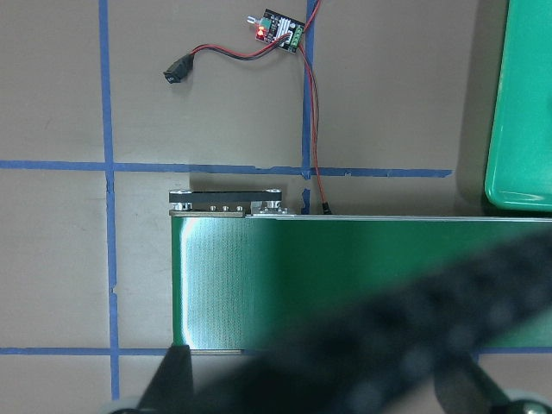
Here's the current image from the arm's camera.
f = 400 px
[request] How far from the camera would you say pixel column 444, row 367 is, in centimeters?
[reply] 13.8 centimeters, roughly.
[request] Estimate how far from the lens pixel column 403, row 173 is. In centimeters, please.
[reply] The depth is 50.3 centimeters.
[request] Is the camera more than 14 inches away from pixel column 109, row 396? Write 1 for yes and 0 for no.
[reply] 1
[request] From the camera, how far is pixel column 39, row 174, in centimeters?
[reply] About 48.2 centimeters from the camera.
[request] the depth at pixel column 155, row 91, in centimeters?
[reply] 47.7 centimeters.
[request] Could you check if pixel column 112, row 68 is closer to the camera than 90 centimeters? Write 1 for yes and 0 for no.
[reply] 1
